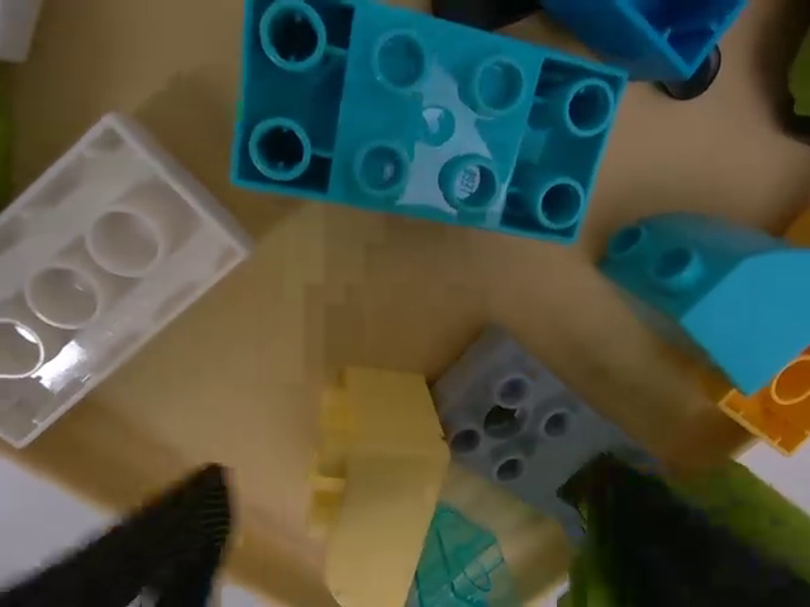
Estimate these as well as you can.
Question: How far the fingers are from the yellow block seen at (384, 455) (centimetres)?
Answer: Distance is 1.0 cm.

